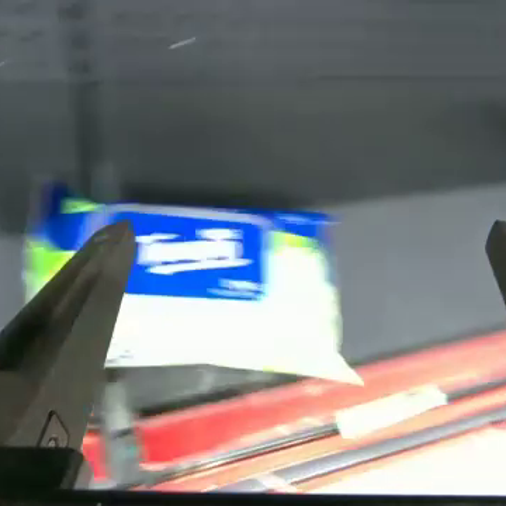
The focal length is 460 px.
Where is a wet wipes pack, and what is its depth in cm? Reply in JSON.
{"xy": [232, 302], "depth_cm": 26.0}
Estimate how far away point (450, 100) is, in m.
0.501
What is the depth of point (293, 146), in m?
0.419
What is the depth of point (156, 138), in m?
0.389
